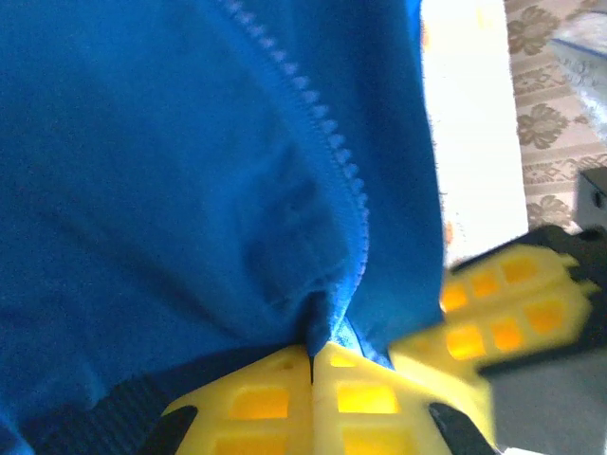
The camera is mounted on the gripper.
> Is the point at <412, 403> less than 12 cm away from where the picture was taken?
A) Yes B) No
A
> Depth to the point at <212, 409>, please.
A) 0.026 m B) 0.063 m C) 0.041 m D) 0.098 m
B
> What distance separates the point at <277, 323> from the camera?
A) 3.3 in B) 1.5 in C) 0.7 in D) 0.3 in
A
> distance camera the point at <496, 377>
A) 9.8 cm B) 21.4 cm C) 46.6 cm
A
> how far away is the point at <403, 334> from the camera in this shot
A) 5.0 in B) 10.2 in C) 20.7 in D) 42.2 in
A
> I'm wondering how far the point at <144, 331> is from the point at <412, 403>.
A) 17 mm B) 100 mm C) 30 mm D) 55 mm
D
